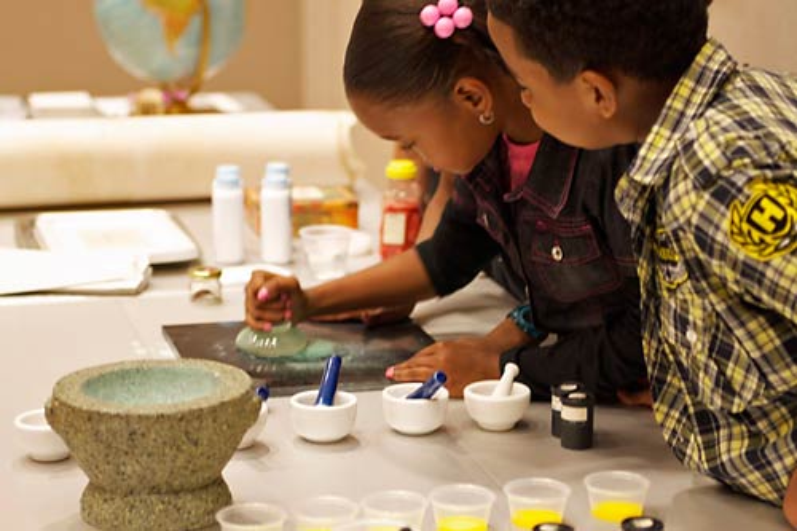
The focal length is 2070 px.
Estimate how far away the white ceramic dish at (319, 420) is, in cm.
214.8
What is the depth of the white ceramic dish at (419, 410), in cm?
217.0
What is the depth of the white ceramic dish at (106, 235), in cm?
308.1
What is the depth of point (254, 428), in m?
2.125
